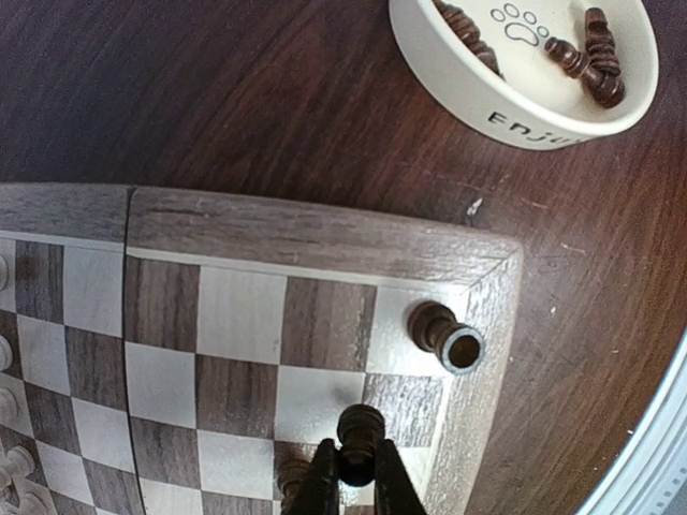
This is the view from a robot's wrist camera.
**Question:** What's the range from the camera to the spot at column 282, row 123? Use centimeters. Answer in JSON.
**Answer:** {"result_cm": 13.4}

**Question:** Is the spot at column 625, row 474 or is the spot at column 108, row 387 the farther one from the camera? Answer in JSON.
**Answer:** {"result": "spot at column 625, row 474"}

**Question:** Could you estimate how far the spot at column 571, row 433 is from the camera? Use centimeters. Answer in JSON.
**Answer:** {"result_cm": 16.2}

